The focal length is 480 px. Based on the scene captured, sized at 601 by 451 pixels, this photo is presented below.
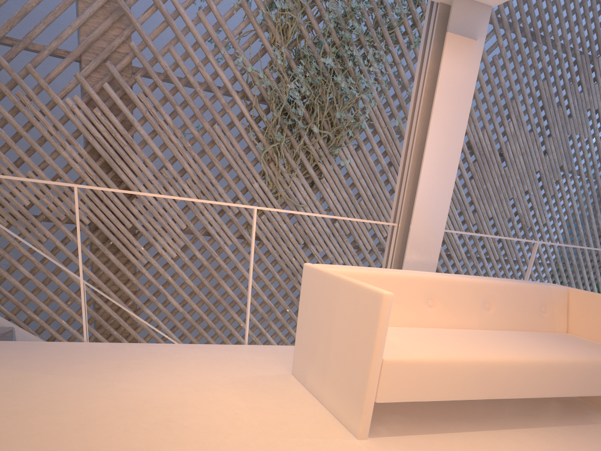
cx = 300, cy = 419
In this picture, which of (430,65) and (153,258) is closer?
(430,65)

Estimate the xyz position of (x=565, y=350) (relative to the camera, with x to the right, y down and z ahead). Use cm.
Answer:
(74, -19, 136)

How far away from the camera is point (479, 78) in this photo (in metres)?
3.38

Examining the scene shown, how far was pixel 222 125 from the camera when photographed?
2.78 m

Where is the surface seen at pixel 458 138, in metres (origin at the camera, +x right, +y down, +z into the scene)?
(0.56, -0.99, 1.71)

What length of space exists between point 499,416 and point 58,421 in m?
1.17

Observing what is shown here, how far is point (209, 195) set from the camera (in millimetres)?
2895

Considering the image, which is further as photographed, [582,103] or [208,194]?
[582,103]

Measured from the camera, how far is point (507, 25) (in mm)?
3305

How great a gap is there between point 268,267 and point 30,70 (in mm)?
1564

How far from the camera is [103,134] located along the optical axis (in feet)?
8.38

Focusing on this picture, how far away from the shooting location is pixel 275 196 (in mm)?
3105

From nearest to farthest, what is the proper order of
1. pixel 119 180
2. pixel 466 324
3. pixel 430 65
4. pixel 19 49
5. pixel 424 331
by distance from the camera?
pixel 424 331, pixel 466 324, pixel 430 65, pixel 19 49, pixel 119 180

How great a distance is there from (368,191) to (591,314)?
2.18m

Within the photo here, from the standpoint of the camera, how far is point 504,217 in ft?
13.0

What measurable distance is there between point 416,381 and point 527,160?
3667 millimetres

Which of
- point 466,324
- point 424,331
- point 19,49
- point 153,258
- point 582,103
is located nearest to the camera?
point 424,331

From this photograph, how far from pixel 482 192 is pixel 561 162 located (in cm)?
87

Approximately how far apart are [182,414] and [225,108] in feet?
7.76

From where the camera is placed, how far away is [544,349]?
133cm

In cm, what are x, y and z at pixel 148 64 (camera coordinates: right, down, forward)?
(-79, -185, 251)

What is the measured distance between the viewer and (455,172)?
5.77 feet

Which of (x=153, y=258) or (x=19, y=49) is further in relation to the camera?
(x=153, y=258)
